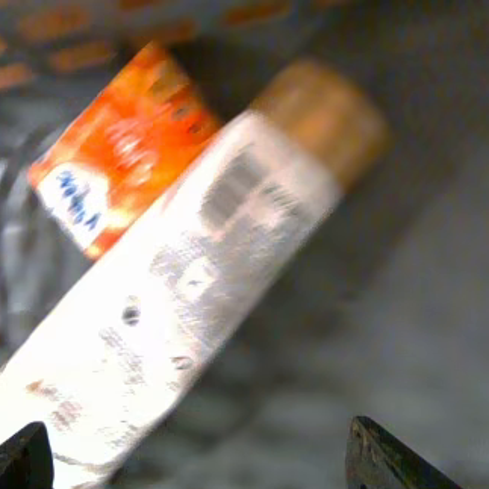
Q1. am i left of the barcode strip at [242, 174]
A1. yes

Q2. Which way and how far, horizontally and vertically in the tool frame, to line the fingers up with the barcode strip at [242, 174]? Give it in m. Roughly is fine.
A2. 0.01 metres right; 0.03 metres up

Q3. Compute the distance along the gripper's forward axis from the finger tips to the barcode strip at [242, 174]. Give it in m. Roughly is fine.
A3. 0.09 metres

